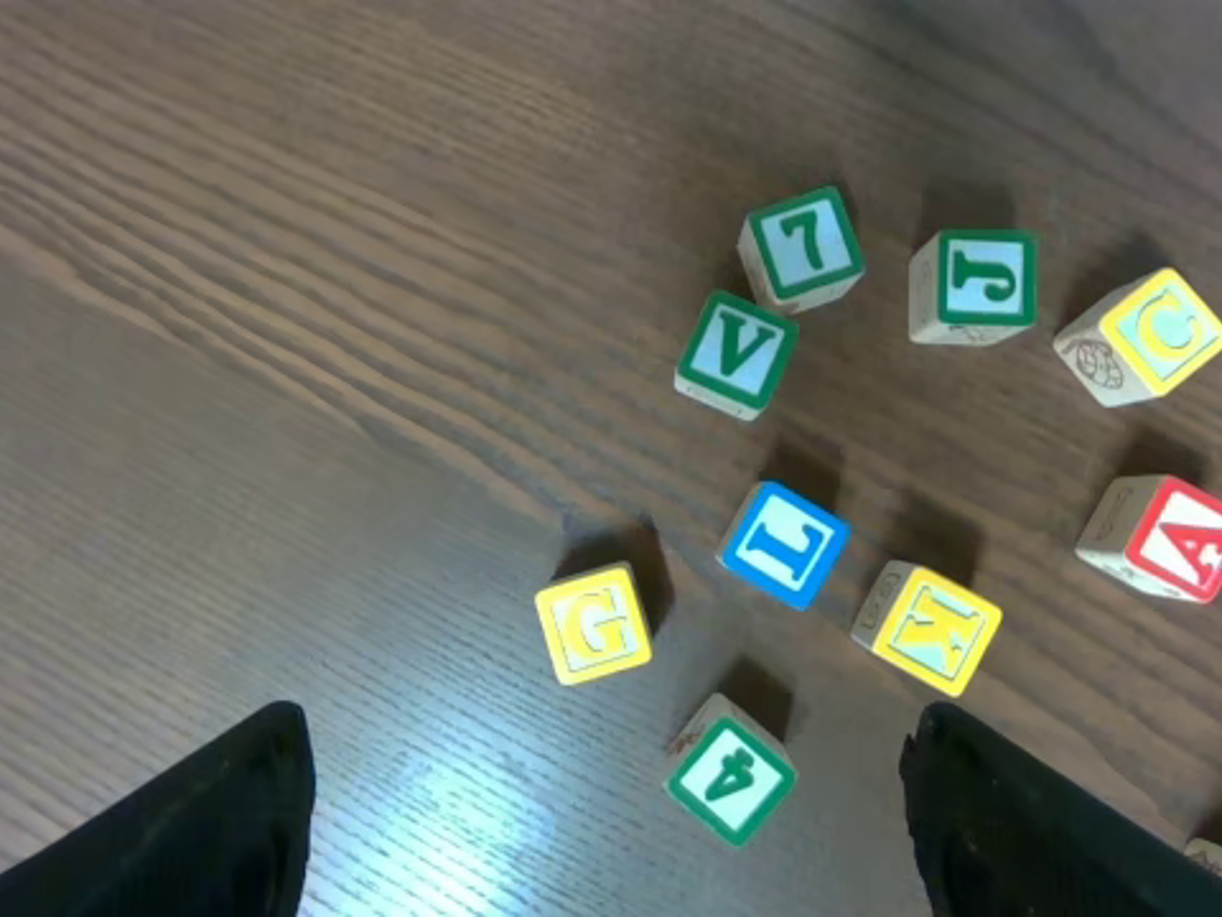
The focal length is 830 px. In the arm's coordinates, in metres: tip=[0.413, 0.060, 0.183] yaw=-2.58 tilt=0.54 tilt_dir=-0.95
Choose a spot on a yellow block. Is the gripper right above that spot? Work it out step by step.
Yellow block: at (591, 620)
Where the gripper would land: (616, 613)
Offset right in the picture ≈ -0.008 m
Offset up in the picture ≈ -0.002 m
Picture right, in the arm's axes = (cos(yaw), sin(yaw)) = (cos(-2.58), sin(-2.58)) = (-0.846, -0.533)
Picture up, in the arm's axes = (-sin(yaw), cos(yaw)) = (0.533, -0.846)
Move = offset right × picture right + offset up × picture up = -0.008 × (-0.846, -0.533) + (-0.002) × (0.533, -0.846) = (0.006, 0.006) m
Goal = tip + move = (0.413, 0.060) + (0.006, 0.006) = (0.419, 0.066) m
Distance to move = √(0.006² + 0.006²) = 0.008 m
Lined up (within 0.02 m)? 0.008 < 0.02, so yes
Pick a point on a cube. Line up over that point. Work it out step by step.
Cube: at (795, 243)
Where the gripper would land: (616, 613)
Offset right in the picture ≈ 0.055 m
Offset up in the picture ≈ 0.115 m
Picture right, in the arm's axes = (cos(yaw), sin(yaw)) = (cos(-2.58), sin(-2.58)) = (-0.846, -0.533)
Picture up, in the arm's axes = (-sin(yaw), cos(yaw)) = (0.533, -0.846)
Move = offset right × picture right + offset up × picture up = 0.055 × (-0.846, -0.533) + 0.115 × (0.533, -0.846) = (0.015, -0.127) m
Goal = tip + move = (0.413, 0.060) + (0.015, -0.127) = (0.428, -0.067) m
Distance to move = √(0.015² + (-0.127)²) = 0.128 m
Lined up before the move (within 0.02 m)? 0.128 ≥ 0.02, so no
